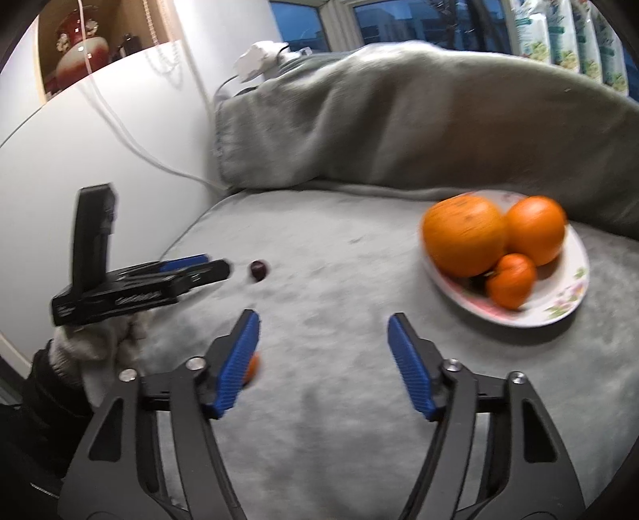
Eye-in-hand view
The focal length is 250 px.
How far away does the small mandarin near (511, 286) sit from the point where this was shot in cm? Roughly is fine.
13
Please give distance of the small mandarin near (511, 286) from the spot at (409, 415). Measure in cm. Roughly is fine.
11
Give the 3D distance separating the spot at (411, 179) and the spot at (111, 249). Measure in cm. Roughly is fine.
50
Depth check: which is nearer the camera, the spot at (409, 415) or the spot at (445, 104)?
spot at (409, 415)
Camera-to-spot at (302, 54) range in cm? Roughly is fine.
30
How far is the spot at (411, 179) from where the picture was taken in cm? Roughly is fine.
31
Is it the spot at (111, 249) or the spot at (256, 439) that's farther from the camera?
spot at (111, 249)
